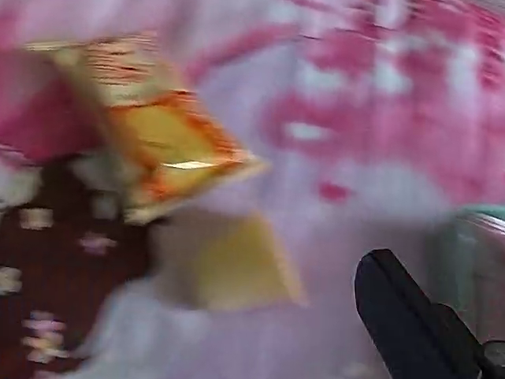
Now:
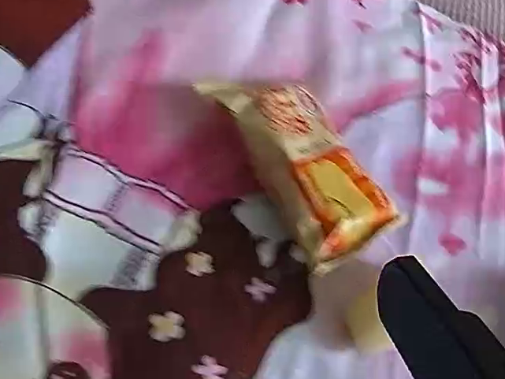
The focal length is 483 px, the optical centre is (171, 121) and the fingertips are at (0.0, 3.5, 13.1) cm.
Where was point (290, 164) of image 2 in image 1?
[104, 110]
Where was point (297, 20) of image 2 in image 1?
out of view
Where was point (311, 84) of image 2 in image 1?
[167, 35]
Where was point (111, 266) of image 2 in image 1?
out of view
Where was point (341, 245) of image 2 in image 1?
[165, 191]
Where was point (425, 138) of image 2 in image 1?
[300, 80]
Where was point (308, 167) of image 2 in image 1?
[127, 112]
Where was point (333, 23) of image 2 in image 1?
out of view
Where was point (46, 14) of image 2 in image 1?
out of view
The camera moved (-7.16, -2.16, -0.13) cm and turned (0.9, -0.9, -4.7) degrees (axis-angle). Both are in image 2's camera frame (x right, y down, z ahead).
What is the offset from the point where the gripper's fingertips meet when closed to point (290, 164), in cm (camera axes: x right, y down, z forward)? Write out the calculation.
Same point in image 1: (104, 110)
Lens distortion: small
With the camera's turn undone = (104, 110) rotated by (-0.9, 0.9, 4.7) degrees = (113, 112)
Parallax in x = 113 - 290 = -177 px
Pixels from centre = 113 - 171 = -58 px
Depth = (focal length * move right - pixels from centre * move ahead) / parallax = (483 * (-7.16) - (-58) * (-0.13)) / (-177) = (-3458.28 - 7.54) / (-177) = -3465.82 / (-177) = 19.6 cm
Right of the camera = (x - centre x) * depth / focal length = (290 - 171) * 19.6 / 483 = 4.8 cm
Down from the camera = (y - centre y) * depth / focal length = (164 - 121) * 19.6 / 483 = 1.7 cm
Offset = (right, down, depth) - fingertips = (4.8, 1.7, 19.6) - (0.0, 3.5, 13.1) = (4.8, -1.8, 6.5) cm
Would the fingertips close on that exact spot? no
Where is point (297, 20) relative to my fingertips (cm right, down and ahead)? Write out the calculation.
Same point in image 1: out of view, so can't triangulate
Depth: about 28.8 cm
Right of the camera: about 7.8 cm
Down from the camera: about -6.2 cm
Offset = (right, down, depth) - fingertips = (7.8, -6.2, 28.8) - (0.0, 3.5, 13.1) = (7.8, -9.7, 15.7) cm
Would the fingertips close on that exact spot? no
